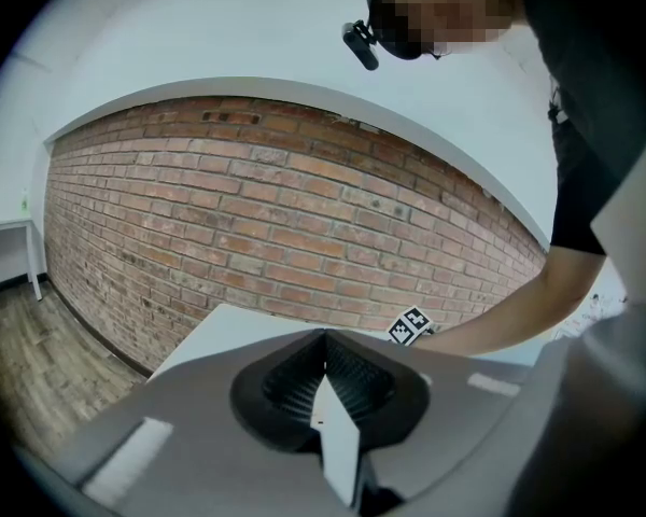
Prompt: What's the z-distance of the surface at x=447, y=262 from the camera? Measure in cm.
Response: around 54.5 cm

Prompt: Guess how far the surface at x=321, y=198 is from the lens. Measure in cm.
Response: around 46.3 cm

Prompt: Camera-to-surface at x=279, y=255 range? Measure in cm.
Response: around 49.0 cm

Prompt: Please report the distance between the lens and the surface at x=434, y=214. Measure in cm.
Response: around 50.0 cm

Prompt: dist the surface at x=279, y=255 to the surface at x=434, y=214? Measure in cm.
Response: around 55.2 cm

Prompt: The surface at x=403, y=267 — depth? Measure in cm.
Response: around 53.1 cm

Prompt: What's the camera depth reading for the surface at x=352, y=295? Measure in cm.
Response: around 53.7 cm

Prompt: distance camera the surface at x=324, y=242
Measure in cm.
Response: around 49.1 cm

